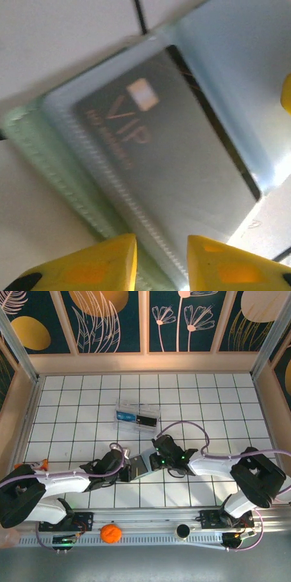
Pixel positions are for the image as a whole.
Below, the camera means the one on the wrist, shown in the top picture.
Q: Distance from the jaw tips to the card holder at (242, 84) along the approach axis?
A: About 0.058 m
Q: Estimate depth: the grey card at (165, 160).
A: About 0.102 m
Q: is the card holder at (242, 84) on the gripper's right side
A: Yep
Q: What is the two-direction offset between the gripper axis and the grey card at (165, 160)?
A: Right: 0.002 m, up: 0.025 m
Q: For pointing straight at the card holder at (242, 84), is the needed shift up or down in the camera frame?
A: Up
